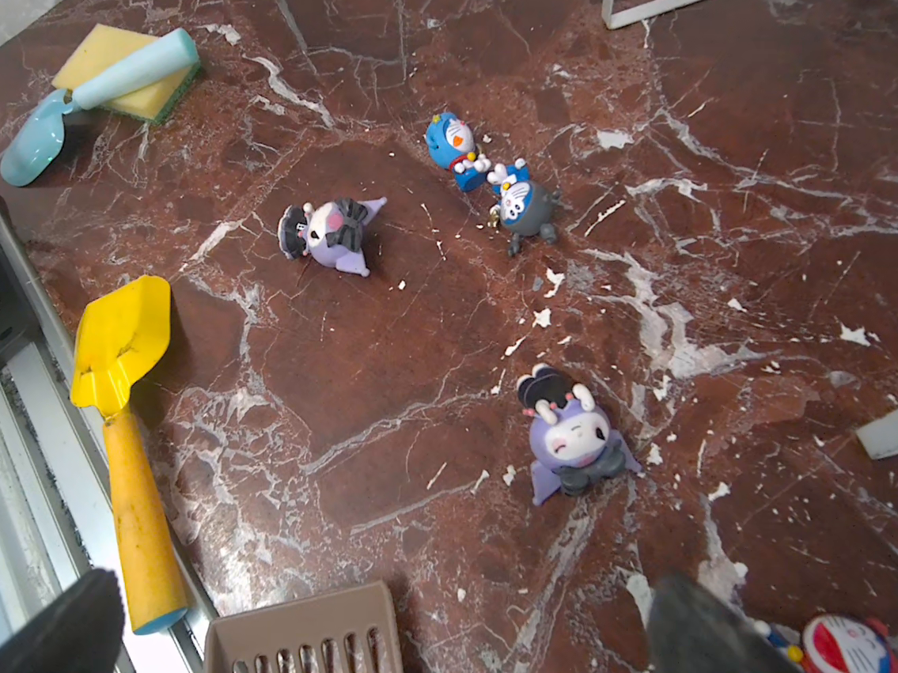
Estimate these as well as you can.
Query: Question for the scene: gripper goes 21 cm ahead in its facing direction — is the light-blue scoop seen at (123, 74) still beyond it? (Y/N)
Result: Y
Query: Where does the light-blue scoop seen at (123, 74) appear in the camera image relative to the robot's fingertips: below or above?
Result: Above
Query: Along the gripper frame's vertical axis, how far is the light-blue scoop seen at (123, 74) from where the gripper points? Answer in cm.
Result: Up: 3.9 cm
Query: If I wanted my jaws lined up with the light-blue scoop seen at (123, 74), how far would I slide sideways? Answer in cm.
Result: Left: 19.5 cm
